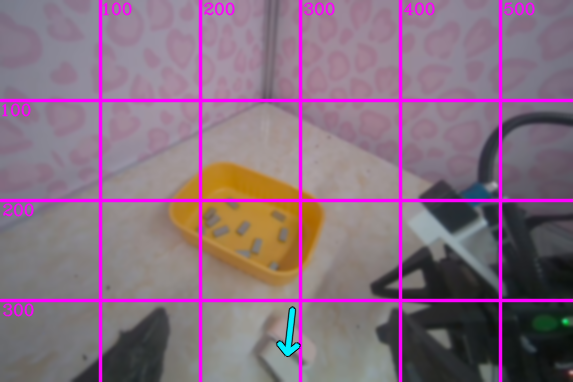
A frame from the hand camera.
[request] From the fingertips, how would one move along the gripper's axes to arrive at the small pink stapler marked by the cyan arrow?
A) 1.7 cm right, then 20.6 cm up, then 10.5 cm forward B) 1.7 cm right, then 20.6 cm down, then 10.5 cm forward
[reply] B
